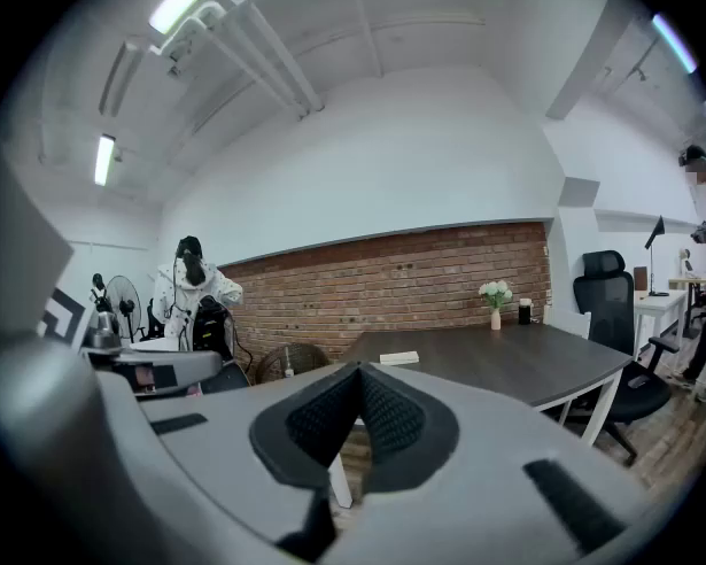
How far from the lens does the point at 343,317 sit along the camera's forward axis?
1.299m

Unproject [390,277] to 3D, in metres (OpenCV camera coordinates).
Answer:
(0.264, -0.036, 1.186)

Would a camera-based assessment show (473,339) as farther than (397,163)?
No

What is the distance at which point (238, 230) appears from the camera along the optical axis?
58.30 inches

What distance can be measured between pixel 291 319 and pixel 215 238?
1.293m

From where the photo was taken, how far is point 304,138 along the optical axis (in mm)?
1241

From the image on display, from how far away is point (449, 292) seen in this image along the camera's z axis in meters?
1.062

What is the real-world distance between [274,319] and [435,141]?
1.932 metres

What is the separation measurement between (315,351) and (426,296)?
911 mm

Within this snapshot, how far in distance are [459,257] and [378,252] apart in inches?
22.18

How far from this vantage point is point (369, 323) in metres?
1.237

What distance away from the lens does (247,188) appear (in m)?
1.445

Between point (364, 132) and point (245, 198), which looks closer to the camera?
point (364, 132)

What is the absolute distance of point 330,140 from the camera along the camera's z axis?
1165mm

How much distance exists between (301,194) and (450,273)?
1245 millimetres

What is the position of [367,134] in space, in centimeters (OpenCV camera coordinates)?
(10.5, -111.7, 106.7)

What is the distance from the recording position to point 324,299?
1349mm

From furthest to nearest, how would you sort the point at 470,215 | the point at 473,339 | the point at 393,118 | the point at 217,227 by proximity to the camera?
the point at 217,227
the point at 393,118
the point at 470,215
the point at 473,339

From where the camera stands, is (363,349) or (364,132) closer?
(363,349)

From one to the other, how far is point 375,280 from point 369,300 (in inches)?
5.88

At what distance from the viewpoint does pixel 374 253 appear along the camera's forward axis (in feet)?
3.997

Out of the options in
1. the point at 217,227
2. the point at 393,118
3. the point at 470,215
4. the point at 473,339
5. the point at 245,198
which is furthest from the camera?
the point at 217,227

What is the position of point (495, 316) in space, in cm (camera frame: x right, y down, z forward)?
(84.0, 20.6, 84.0)
